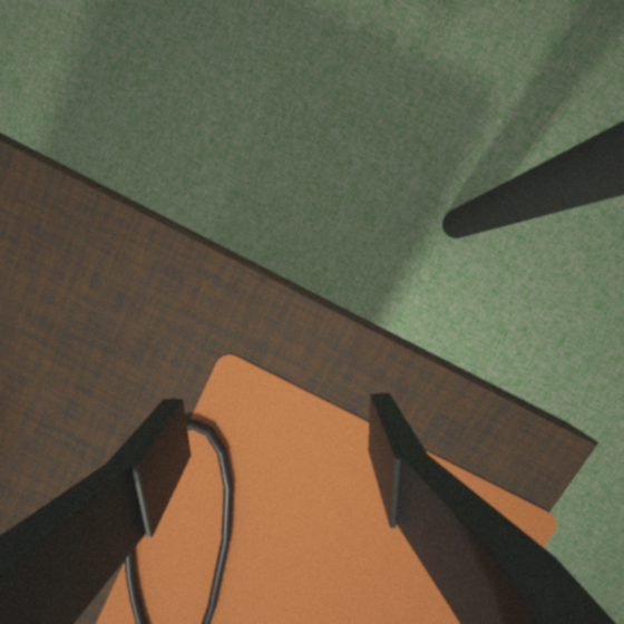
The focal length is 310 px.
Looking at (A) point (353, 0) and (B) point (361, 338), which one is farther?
(A) point (353, 0)

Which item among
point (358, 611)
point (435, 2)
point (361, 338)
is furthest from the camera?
point (435, 2)

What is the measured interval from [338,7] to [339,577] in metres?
1.261

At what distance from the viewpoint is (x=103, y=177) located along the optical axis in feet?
3.299

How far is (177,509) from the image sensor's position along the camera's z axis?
200mm

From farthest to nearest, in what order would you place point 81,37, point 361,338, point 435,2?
1. point 81,37
2. point 435,2
3. point 361,338

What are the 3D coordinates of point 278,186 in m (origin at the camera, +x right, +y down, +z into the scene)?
(-0.106, -0.391, 0.974)

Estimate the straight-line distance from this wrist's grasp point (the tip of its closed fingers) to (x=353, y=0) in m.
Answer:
1.225

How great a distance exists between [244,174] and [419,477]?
104.4 cm

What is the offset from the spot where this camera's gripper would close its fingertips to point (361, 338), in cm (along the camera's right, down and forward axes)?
(4.0, -2.5, 6.9)

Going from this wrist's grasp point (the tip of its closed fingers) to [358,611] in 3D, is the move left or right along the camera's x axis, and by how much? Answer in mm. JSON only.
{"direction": "right", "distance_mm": 41}

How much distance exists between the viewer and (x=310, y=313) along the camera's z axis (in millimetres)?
179

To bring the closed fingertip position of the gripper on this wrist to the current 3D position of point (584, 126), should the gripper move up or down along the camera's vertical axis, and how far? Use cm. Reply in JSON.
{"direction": "up", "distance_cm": 57.3}

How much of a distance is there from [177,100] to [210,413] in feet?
3.627

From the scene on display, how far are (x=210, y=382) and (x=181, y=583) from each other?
14.1 centimetres

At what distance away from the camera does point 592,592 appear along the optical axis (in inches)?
42.47

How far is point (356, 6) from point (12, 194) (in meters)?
1.120

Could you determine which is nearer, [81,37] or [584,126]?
[584,126]

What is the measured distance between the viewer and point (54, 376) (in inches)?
7.68

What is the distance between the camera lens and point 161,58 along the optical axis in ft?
3.110

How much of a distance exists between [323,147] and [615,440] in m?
1.315

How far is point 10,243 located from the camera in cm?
18.6

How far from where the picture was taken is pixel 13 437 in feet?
0.664

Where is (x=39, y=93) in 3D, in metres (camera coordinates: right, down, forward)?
(-0.859, -0.690, 0.984)

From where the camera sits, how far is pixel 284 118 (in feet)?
3.107

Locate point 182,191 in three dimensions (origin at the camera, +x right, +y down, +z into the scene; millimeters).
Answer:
(-413, -385, 995)

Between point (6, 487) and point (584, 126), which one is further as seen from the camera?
point (584, 126)
